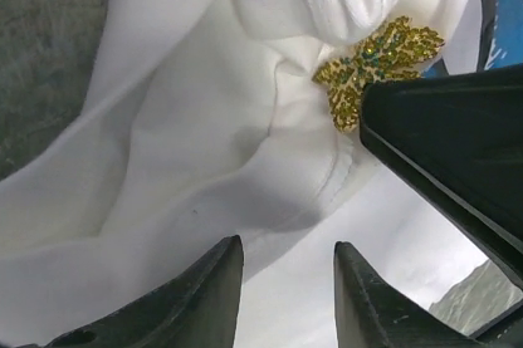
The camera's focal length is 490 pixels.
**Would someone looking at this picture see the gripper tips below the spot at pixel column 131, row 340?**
No.

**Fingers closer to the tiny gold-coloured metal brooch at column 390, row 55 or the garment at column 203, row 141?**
The garment is the closer one.

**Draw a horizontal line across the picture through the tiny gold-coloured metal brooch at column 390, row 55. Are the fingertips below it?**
Yes.

